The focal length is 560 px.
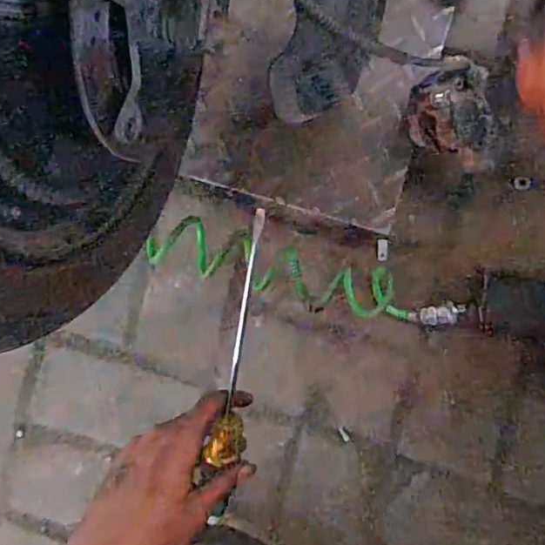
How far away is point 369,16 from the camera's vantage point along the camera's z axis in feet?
1.419

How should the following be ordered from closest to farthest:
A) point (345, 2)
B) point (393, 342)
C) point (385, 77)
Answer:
point (345, 2), point (385, 77), point (393, 342)

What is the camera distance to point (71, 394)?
70.4 centimetres

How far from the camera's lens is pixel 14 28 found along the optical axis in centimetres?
27.6

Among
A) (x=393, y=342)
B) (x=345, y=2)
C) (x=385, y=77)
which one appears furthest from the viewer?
(x=393, y=342)

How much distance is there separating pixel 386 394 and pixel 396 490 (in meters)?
0.102

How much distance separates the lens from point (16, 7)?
272 mm

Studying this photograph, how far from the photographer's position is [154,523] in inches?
17.02

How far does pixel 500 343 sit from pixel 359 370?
152mm

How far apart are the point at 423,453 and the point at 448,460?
27 millimetres

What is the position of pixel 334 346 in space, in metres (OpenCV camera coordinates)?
(0.071, 0.077, 0.633)

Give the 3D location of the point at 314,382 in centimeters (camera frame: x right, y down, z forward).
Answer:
(4.9, 11.7, 64.1)

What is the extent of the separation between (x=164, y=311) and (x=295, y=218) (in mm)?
192

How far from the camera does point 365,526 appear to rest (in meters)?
0.642

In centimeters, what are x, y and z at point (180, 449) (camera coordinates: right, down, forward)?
(-6.9, 13.1, 45.5)

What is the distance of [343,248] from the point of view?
23.50 inches

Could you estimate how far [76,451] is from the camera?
0.711 metres

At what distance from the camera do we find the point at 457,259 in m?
0.598

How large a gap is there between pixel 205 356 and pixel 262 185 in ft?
0.682

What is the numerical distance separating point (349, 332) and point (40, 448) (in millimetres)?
396

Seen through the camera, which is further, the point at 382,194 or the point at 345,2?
the point at 382,194

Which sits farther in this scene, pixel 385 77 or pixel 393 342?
pixel 393 342
